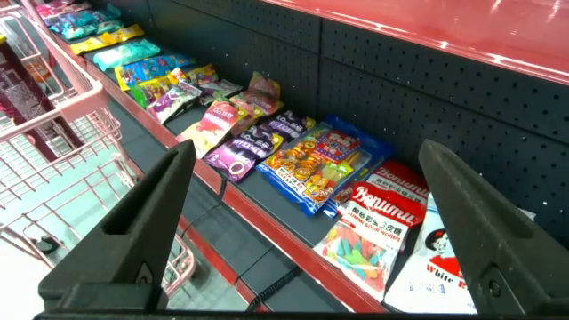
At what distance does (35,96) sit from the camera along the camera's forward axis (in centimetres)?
47.0

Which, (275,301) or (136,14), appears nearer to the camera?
(275,301)

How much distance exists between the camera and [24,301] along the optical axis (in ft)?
3.192

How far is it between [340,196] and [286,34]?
401mm

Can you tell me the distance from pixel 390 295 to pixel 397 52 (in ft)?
1.334

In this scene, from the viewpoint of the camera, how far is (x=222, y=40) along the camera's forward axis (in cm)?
89.3

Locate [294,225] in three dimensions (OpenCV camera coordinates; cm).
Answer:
(1.9, 11.6, 53.4)

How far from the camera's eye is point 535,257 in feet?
0.233

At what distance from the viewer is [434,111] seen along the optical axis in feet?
1.753

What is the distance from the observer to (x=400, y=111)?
1.915 ft

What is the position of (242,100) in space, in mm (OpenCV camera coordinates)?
(-113, -166, 791)

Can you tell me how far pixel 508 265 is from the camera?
7.3 centimetres

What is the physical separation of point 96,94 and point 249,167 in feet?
0.989

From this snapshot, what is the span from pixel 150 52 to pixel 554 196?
1205 mm

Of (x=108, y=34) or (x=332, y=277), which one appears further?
(x=108, y=34)

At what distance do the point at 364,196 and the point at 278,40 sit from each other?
17.38 inches

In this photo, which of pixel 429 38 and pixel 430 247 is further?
pixel 430 247

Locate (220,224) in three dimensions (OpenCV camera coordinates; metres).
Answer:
(-0.222, 0.221, 1.030)

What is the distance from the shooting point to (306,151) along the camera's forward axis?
0.622m

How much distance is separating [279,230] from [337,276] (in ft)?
0.420

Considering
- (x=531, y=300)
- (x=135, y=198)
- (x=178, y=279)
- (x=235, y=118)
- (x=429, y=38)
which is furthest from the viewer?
(x=178, y=279)

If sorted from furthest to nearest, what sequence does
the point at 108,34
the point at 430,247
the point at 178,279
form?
the point at 108,34
the point at 178,279
the point at 430,247

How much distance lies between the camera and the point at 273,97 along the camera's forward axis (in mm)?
829
